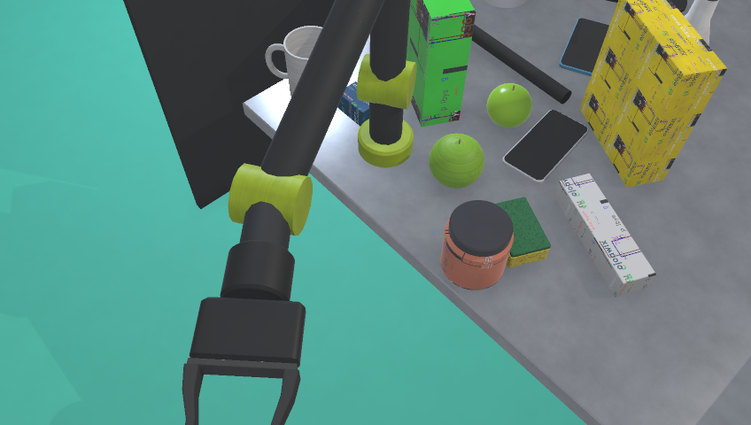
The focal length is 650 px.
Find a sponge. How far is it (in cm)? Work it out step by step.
Position in the image: (525, 234)
Opposite edges: (516, 199), (530, 262)
Apparent span = √((530 − 516)² + (262 − 199)²) = 65 px
Real span ≈ 9.2 cm
Distance = focal length × real span / apparent span = 650 × 9.2 / 65 = 92.0 cm
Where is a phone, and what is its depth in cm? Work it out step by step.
Position in the image: (545, 146)
Opposite edges: (529, 131), (562, 161)
Apparent span = √((562 − 529)² + (161 − 131)²) = 45 px
Real span ≈ 7.1 cm
Distance = focal length × real span / apparent span = 650 × 7.1 / 45 = 102.6 cm
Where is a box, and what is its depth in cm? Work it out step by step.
Position in the image: (604, 235)
Opposite edges: (570, 178), (638, 290)
Apparent span = √((638 − 570)² + (290 − 178)²) = 131 px
Real span ≈ 18.2 cm
Distance = focal length × real span / apparent span = 650 × 18.2 / 131 = 90.3 cm
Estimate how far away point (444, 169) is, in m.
0.91
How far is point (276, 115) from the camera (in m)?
1.05
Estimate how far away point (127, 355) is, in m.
1.48
